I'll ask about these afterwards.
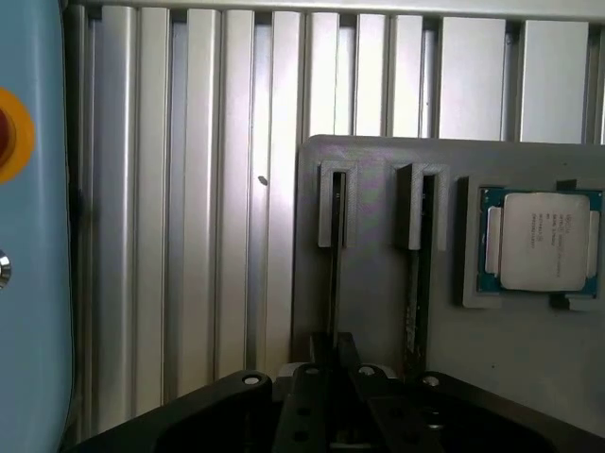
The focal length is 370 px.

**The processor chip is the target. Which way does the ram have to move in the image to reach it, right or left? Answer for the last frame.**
right

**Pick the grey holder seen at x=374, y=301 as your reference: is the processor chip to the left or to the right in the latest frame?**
right

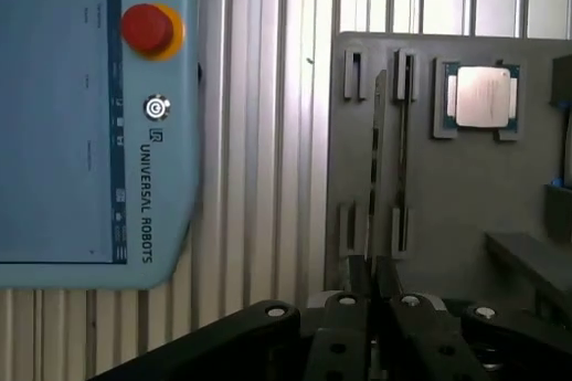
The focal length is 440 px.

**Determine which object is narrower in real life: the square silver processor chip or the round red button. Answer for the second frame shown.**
the round red button

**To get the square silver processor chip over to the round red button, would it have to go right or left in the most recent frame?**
left

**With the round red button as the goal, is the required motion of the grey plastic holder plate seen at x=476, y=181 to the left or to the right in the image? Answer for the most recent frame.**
left

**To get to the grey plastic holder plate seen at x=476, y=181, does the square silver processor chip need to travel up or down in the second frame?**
down

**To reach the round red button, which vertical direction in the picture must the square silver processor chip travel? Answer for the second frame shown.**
up

